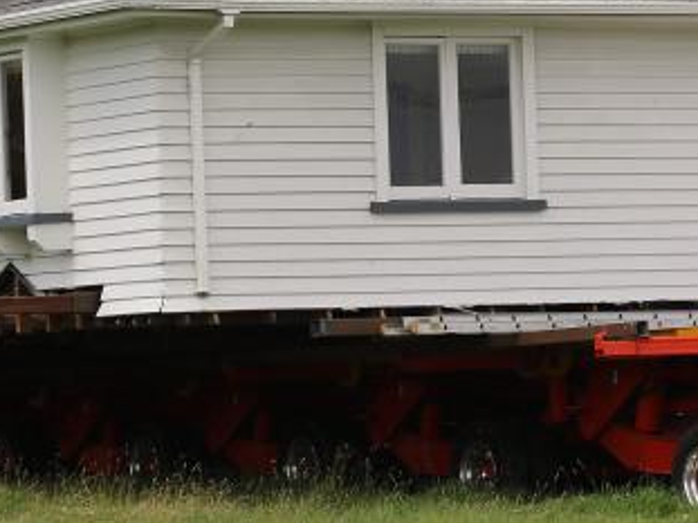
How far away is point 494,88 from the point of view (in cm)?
2197

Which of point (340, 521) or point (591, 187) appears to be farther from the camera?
point (591, 187)

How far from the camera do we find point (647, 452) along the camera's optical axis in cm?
1964

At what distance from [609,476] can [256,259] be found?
116 inches

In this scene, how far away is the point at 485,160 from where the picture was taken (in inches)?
865

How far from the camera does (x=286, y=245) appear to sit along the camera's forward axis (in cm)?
2133

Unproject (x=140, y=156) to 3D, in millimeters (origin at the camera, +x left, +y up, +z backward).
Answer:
(1497, 756, -21181)

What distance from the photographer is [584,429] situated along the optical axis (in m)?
20.0

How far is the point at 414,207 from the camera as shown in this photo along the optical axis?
2161 centimetres

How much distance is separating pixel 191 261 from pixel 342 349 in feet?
4.09

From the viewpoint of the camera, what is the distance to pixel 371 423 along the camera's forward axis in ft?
71.8

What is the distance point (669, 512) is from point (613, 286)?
481cm

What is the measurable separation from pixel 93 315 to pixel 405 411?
93.4 inches

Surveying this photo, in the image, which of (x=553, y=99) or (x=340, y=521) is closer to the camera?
(x=340, y=521)

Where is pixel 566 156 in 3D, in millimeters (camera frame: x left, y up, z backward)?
(-1619, 786, -22077)

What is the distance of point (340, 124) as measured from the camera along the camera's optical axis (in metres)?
21.5

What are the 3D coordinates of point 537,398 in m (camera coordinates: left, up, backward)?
(-1.33, -0.96, -20.94)

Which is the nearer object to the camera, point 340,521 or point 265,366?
point 340,521

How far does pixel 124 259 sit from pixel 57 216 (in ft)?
2.33

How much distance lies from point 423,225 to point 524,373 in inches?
79.9

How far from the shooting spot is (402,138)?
21794 mm
